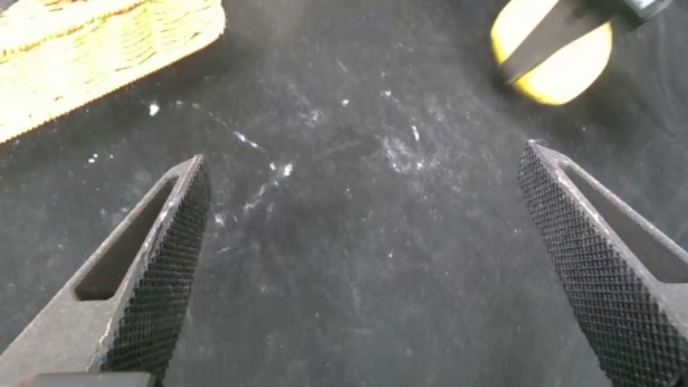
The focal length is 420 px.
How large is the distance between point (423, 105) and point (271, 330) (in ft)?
0.63

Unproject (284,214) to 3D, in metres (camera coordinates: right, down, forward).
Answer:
(-0.036, 0.013, 0.254)

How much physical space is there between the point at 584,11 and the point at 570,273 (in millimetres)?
214

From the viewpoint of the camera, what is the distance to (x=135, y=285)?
76mm

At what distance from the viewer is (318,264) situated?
24.9 centimetres

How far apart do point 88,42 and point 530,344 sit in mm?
309

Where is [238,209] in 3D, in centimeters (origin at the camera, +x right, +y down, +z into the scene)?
(-6.3, 0.9, 24.6)

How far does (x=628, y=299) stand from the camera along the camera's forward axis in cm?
8.8

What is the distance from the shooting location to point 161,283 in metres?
0.09

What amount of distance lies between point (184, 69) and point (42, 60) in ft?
0.28

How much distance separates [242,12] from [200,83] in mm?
70

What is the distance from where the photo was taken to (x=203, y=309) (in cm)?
22.2

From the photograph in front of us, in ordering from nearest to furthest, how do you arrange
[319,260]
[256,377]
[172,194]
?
[172,194], [256,377], [319,260]

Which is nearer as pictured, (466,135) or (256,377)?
(256,377)

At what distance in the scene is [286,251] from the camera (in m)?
0.25

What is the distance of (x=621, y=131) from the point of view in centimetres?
36.8

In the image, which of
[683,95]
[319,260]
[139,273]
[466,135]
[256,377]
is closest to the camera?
[139,273]

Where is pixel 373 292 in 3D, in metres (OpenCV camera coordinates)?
(0.017, 0.059, 0.252)

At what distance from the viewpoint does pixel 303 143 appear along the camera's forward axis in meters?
0.28

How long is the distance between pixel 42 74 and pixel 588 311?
25.1 centimetres

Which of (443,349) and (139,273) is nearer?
(139,273)

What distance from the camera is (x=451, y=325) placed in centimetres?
25.9

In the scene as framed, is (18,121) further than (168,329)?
Yes
